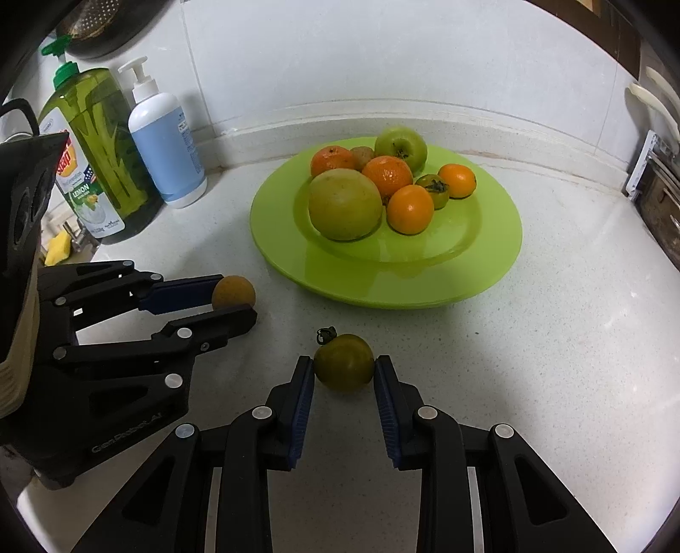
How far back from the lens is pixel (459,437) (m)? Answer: 0.064
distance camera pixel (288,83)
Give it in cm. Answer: 22.3
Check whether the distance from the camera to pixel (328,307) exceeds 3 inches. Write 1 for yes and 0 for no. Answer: 1
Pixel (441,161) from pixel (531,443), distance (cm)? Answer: 26.0
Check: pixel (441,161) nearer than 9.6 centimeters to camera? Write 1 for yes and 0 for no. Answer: 0
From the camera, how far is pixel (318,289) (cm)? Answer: 14.8
